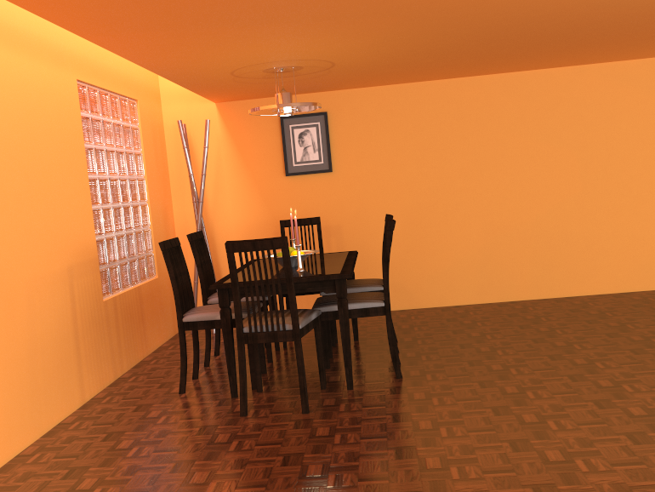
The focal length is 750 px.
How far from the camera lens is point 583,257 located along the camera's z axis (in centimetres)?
572

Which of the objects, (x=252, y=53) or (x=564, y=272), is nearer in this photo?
(x=252, y=53)

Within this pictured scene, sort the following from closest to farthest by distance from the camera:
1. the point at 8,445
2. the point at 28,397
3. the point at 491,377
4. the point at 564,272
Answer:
the point at 8,445, the point at 28,397, the point at 491,377, the point at 564,272

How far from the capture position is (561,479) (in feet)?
7.92

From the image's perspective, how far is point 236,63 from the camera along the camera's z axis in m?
4.15

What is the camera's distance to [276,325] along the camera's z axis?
3384mm

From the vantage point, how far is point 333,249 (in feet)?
19.2

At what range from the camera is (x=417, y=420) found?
10.3 ft

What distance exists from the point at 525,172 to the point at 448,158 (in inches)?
22.8

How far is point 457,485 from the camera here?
2437 millimetres

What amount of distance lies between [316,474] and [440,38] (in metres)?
2.41

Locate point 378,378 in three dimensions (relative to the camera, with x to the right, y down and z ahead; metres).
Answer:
(0.26, 0.68, 3.87)

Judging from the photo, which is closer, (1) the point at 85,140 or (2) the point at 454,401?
(2) the point at 454,401

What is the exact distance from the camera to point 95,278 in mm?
4184

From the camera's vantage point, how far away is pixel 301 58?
4.18 metres

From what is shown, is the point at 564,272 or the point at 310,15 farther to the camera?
the point at 564,272

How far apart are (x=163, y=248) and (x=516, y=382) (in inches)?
73.7

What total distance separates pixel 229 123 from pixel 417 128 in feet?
4.71

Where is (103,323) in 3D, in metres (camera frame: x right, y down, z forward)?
(-1.27, 0.43, 4.23)

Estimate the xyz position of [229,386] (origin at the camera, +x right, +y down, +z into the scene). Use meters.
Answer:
(-0.52, 0.74, 3.98)

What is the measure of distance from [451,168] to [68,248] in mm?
3001

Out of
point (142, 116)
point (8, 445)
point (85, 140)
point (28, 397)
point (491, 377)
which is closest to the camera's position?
point (8, 445)

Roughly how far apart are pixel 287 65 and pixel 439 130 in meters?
1.71
